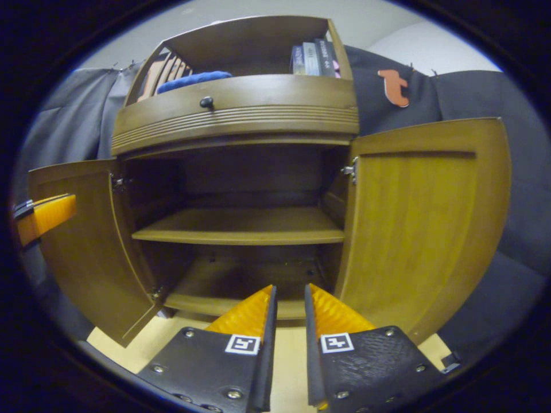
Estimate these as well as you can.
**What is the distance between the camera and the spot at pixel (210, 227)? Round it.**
0.44 m

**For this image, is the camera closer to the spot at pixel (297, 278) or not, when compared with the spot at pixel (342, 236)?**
No

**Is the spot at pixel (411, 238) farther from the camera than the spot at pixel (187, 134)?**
No

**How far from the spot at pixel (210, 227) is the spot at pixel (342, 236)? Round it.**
0.32 m

